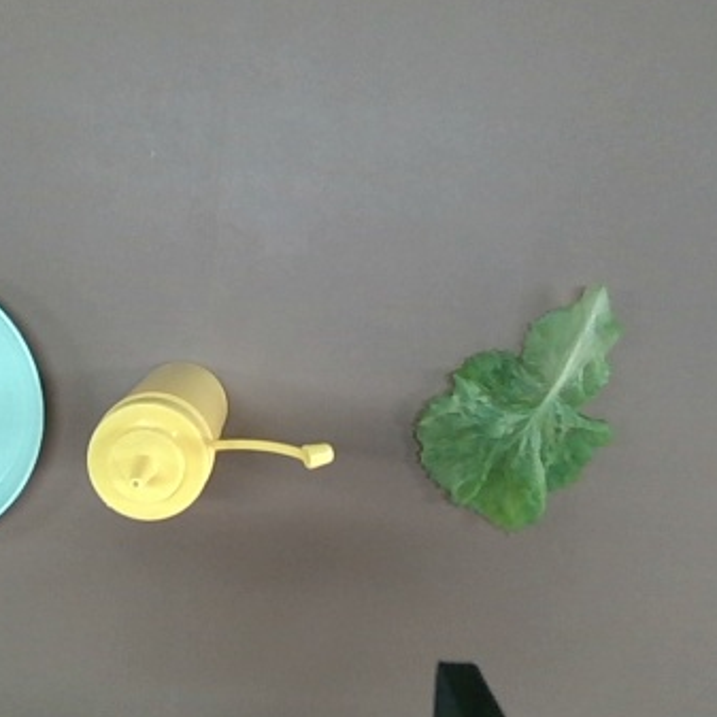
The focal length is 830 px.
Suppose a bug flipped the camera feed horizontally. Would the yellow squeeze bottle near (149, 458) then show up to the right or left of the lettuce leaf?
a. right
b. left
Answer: a
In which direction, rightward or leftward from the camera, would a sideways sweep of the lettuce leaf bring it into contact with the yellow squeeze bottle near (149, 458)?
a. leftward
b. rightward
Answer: a
